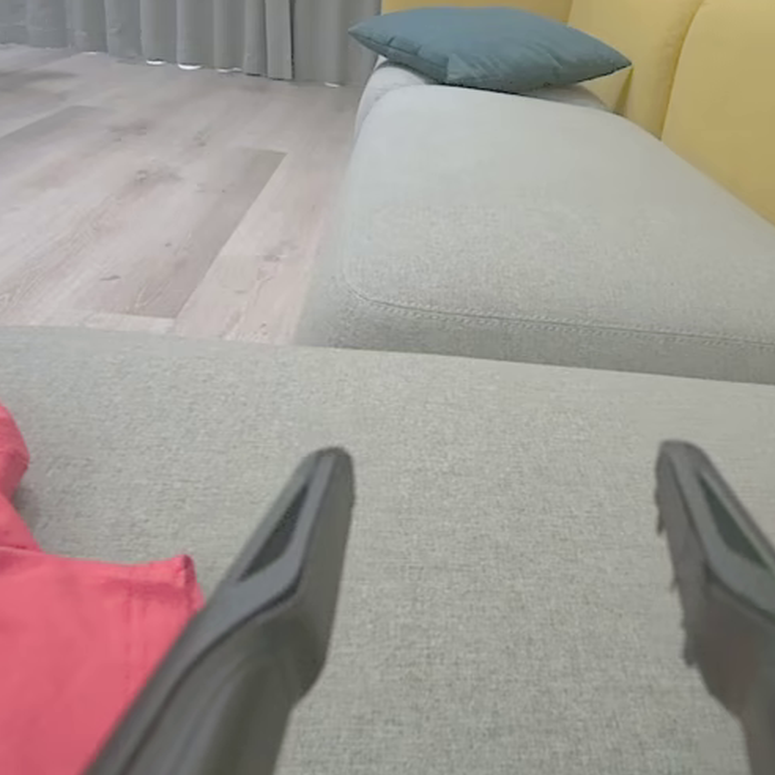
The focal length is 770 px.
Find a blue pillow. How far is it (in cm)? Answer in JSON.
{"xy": [481, 48], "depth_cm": 158.9}
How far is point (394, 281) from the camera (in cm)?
64.0
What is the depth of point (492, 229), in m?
0.721
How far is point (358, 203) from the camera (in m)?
0.821
